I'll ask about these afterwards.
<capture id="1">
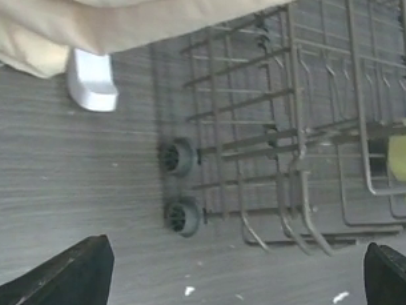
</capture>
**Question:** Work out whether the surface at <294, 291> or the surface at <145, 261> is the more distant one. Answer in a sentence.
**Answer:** The surface at <294, 291> is the more distant one.

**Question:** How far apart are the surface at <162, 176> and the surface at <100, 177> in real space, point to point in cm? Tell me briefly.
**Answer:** 6.2 cm or so.

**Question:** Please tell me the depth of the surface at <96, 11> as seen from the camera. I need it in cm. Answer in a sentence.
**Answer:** I'd estimate 28.4 cm.

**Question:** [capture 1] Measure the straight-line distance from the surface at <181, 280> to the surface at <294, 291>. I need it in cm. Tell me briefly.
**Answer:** Best guess: 15.8 cm.

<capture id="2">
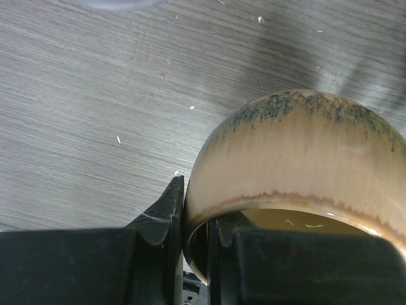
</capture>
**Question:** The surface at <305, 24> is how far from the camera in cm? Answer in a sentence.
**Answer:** The surface at <305, 24> sits about 15.9 cm away.

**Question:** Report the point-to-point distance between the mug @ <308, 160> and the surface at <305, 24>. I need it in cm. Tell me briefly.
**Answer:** Around 11.4 cm.

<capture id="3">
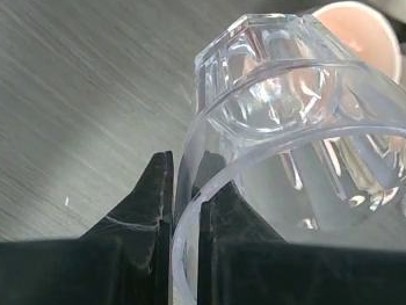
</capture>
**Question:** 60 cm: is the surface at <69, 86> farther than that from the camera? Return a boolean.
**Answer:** False

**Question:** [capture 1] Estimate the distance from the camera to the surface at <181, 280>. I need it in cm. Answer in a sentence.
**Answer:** The depth is 46.0 cm.

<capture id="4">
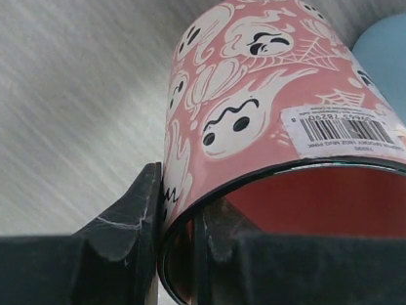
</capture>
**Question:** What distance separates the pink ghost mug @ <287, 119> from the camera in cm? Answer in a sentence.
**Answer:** The depth is 9.7 cm.

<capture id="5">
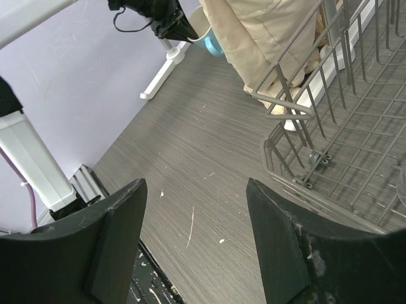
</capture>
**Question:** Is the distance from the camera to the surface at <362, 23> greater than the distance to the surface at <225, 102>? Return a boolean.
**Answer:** False

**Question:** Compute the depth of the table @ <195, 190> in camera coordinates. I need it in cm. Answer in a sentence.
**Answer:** The depth is 51.5 cm.

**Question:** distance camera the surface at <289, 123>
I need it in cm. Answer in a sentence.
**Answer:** That's 44.1 cm.

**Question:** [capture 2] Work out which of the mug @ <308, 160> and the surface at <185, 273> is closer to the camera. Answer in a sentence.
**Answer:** The mug @ <308, 160> is closer.

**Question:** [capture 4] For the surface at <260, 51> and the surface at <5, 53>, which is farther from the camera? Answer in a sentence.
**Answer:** The surface at <5, 53> is further away.

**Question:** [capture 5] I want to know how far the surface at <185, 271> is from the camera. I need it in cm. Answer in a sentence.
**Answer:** It's 43.6 cm away.

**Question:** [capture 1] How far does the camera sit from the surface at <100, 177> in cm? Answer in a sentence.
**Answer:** That's 42.5 cm.

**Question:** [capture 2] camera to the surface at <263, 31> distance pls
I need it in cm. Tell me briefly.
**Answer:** Somewhere near 16.3 cm.

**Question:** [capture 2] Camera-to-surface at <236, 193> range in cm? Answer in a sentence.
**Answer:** Its depth is about 8.4 cm.

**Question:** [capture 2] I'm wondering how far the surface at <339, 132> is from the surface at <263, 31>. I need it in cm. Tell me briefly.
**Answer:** Straight line: 10.3 cm.

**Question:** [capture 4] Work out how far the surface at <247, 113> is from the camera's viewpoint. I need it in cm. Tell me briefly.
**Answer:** Roughly 10.4 cm from the viewpoint.

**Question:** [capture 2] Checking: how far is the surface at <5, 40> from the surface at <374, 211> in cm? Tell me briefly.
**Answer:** Roughly 23.2 cm.

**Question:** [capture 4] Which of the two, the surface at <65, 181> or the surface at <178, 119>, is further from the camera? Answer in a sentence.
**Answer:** That's the surface at <65, 181>.

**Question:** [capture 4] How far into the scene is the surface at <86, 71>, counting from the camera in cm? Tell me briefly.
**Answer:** Roughly 24.1 cm.

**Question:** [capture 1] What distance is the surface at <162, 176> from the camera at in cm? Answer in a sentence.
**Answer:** The surface at <162, 176> sits about 46.5 cm away.

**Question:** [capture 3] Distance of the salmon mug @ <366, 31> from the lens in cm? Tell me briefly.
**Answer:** 32.2 cm from the camera.

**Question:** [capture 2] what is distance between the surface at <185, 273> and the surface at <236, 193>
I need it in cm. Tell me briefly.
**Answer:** 28.7 cm

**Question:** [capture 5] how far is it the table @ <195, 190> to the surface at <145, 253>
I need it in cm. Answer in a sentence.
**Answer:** The distance is about 16.2 cm.

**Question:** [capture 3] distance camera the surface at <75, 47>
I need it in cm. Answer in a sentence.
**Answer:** It's about 34.6 cm away.

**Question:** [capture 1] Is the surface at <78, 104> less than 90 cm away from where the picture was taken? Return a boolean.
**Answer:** True

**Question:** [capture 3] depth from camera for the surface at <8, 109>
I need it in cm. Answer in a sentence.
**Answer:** The depth is 34.3 cm.

